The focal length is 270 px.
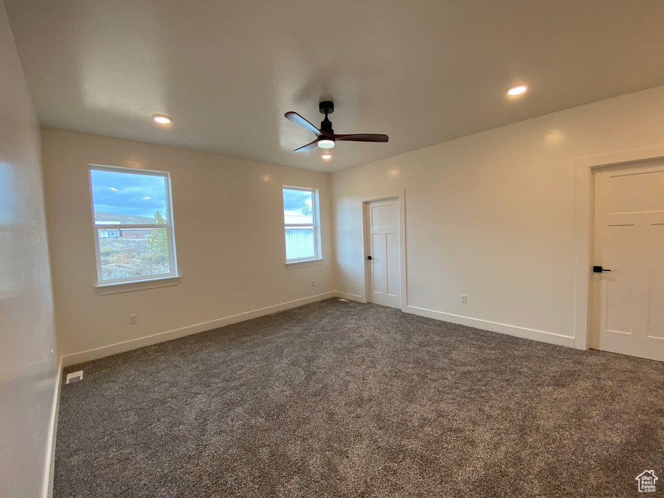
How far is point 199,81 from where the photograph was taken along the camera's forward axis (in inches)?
84.7

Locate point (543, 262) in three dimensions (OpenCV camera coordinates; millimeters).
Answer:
(2400, 151, 3113)

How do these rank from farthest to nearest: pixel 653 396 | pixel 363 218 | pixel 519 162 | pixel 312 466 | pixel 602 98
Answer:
pixel 363 218
pixel 519 162
pixel 602 98
pixel 653 396
pixel 312 466

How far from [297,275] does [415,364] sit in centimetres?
284

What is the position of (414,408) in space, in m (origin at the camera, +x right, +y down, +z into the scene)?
(0.62, 1.21, 2.08)

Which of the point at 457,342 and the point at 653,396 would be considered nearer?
the point at 653,396

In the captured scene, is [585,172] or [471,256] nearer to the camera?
[585,172]

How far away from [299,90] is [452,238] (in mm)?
2742

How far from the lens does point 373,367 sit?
2723 millimetres

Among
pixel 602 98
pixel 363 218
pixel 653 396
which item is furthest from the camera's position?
pixel 363 218

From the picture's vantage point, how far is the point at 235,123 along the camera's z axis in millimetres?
2949

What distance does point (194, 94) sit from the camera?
2346 millimetres

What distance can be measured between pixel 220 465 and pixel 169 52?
2.62 m

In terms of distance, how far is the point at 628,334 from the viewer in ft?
9.03

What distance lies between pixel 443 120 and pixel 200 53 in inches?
96.5

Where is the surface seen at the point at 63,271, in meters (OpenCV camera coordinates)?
(-2.91, 0.24, 2.96)

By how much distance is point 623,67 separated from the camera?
213 cm

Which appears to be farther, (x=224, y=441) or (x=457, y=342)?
(x=457, y=342)

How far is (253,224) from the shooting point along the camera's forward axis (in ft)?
14.7

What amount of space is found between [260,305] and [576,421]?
3.96m

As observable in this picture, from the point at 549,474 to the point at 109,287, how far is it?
424 centimetres

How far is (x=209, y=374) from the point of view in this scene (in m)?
2.70

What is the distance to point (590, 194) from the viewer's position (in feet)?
9.25
